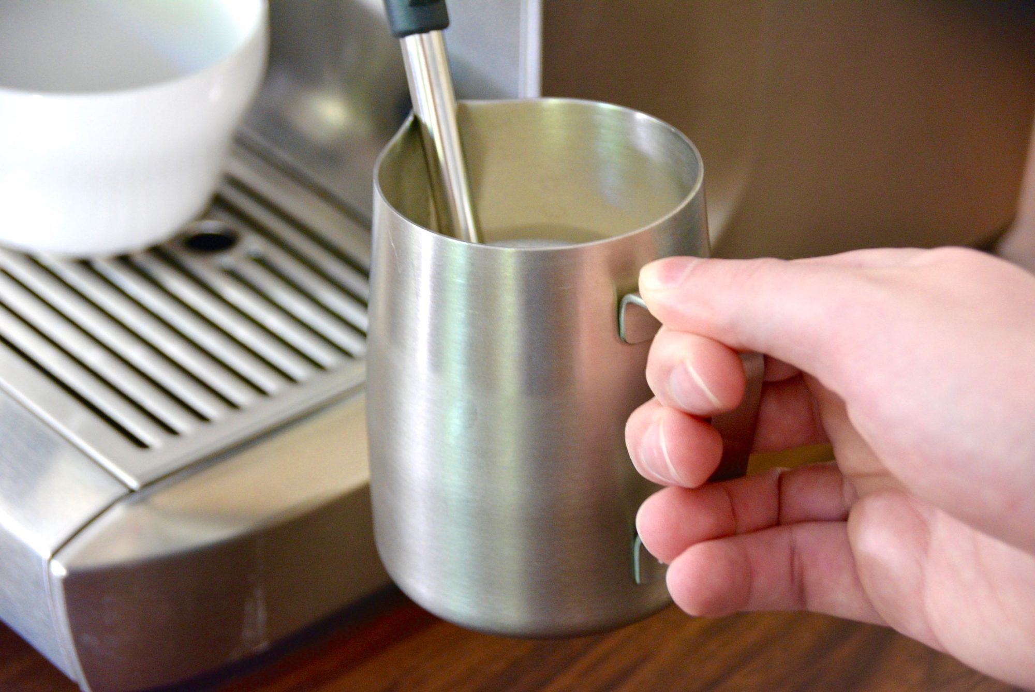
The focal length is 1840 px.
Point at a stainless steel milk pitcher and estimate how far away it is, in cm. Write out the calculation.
Location: (523, 364)
Opposite edges: (494, 629), (548, 103)
Apparent size = sqrt((548 - 494)^2 + (629 - 103)^2) = 529 px
Real size: about 11.3 cm
Distance = focal length * real size / apparent size = 1840 * 11.3 / 529 = 39.3 cm
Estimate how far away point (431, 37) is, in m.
0.40
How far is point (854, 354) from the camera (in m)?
0.38
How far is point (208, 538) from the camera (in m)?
0.44
